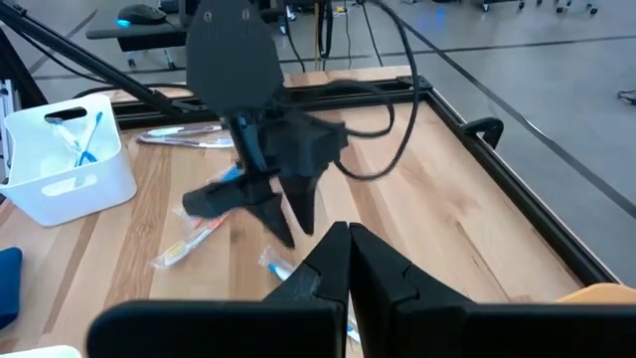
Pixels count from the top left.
(1) I'm trying to tell which is farther from the camera, the point at (551, 124) or the point at (358, 221).
Solution: the point at (551, 124)
(2) Please identify which of the point at (462, 44) and the point at (95, 203) is nearest the camera.
Solution: the point at (95, 203)
(3) The point at (336, 147) is how far from the camera (centimetres)? A rough figure will do.
Solution: 28cm
(4) Is it the point at (543, 26) or the point at (71, 214) that's closer to the camera?
Solution: the point at (71, 214)
